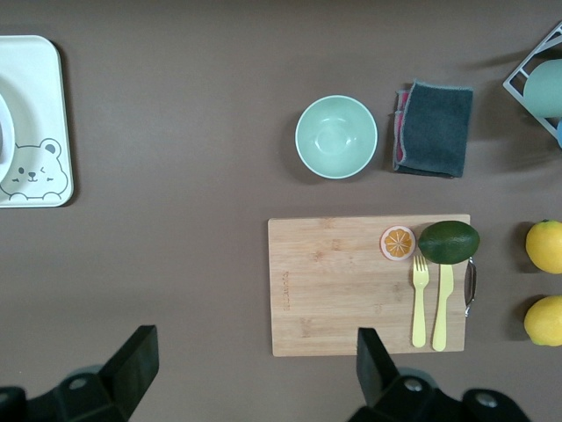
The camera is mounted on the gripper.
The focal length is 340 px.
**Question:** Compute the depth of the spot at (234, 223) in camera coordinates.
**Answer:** 57.0 centimeters

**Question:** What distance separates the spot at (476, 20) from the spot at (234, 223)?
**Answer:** 50.1 centimeters

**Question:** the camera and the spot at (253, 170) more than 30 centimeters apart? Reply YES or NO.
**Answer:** YES

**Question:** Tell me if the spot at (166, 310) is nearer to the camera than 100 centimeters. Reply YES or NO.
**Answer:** YES

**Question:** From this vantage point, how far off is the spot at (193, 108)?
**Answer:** 54.8 centimeters

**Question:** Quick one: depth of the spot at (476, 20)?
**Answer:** 52.7 centimeters

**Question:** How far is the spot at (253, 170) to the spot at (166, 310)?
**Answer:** 28.6 centimeters

